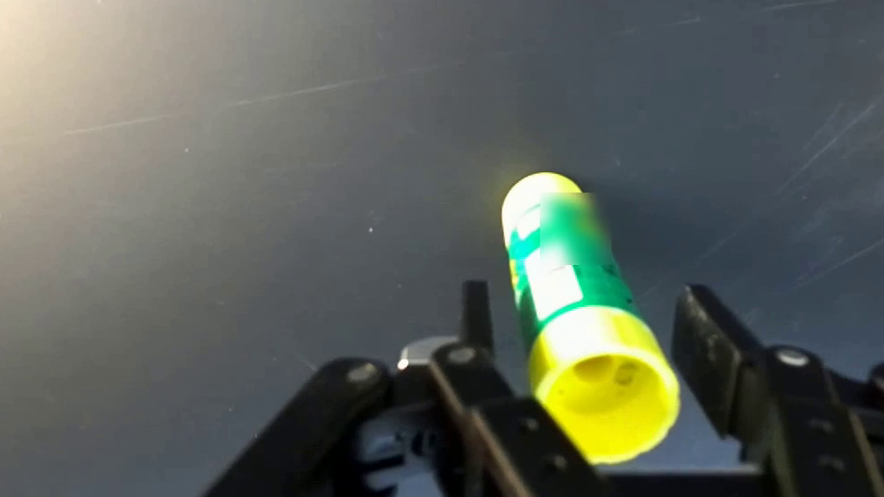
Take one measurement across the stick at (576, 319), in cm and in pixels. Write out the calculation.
True span ~ 2.7 cm
Opposite edges: (526, 343), (630, 294)
Span in pixels = sqrt((630 - 526)**2 + (343 - 294)**2) = 115 px
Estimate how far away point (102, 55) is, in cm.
21.8
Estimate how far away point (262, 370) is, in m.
0.270
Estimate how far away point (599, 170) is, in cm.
23.5
